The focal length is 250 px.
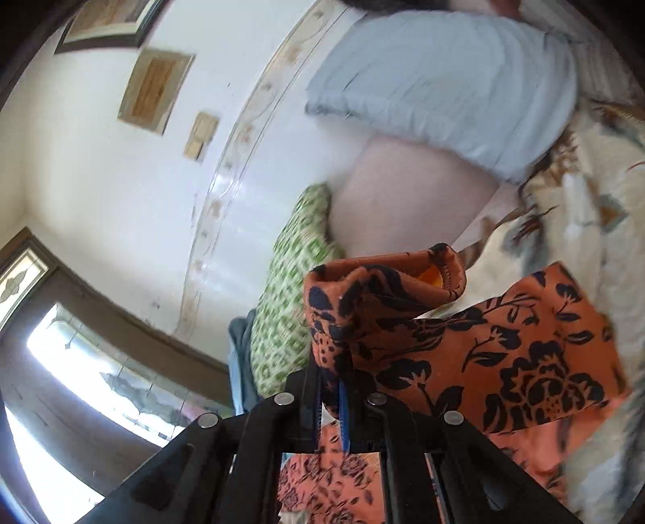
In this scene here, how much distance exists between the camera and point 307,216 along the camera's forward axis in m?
0.57

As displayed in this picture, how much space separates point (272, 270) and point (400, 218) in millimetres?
374

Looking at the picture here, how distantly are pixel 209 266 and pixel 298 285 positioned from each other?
0.65 metres

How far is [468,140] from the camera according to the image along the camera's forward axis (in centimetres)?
27.0

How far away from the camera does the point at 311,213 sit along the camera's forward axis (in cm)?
57.8

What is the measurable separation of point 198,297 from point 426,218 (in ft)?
3.62

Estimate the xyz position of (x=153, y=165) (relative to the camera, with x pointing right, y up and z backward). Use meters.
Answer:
(-0.687, 0.468, -0.719)

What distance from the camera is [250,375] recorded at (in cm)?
71.7

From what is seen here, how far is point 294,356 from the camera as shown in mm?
625

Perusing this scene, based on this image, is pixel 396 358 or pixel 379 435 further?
pixel 396 358

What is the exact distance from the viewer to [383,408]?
0.236ft

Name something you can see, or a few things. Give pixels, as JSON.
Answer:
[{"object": "pale leaf-print blanket", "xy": [604, 210]}]

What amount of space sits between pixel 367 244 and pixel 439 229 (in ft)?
0.52

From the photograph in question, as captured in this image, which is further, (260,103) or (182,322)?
(182,322)

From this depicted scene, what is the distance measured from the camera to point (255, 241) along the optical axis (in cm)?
90.4

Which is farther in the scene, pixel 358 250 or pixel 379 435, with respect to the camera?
pixel 358 250

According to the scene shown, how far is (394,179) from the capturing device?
455mm

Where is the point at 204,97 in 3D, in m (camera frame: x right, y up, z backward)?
(-0.402, 0.614, -0.569)
